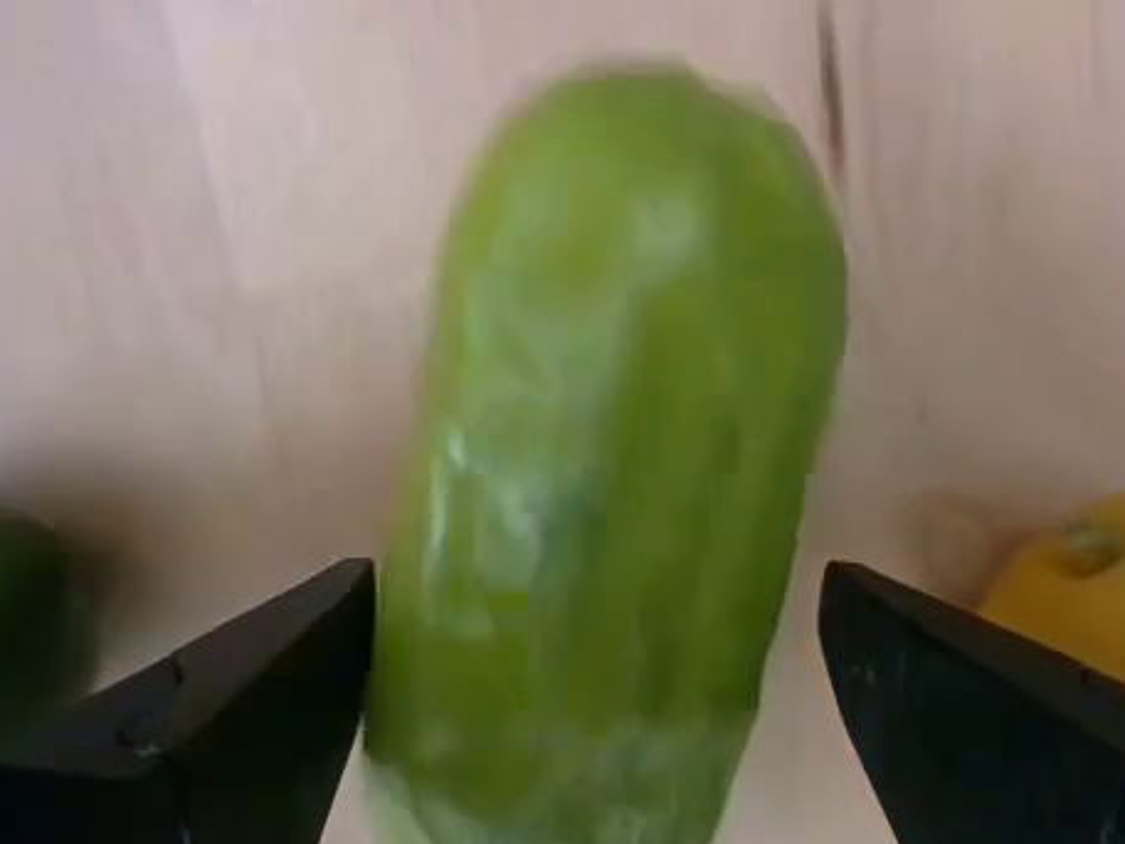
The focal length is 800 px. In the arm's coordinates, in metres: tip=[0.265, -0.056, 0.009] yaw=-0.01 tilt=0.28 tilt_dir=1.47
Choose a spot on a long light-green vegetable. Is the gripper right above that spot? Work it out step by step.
Long light-green vegetable: at (603, 445)
Going straight down, the gripper lands at: (609, 591)
Error right in the picture: about -0.004 m
Error up in the picture: about 0.022 m
Picture right, in the arm's axes = (cos(yaw), sin(yaw)) = (cos(-0.01), sin(-0.01)) = (1.000, -0.010)
Picture up, in the arm's axes = (-sin(yaw), cos(yaw)) = (0.010, 1.000)
Move = error right * picture right + error up * picture up = -0.004 * (1.000, -0.010) + 0.022 * (0.010, 1.000) = (-0.004, 0.022) m
Goal = tip + move = (0.265, -0.056) + (-0.004, 0.022) = (0.261, -0.034) m
Length of the move = sqrt((-0.004)^2 + 0.022^2) = 0.022 m
Lined up (within 0.02 m)? 0.022 >= 0.02, so no
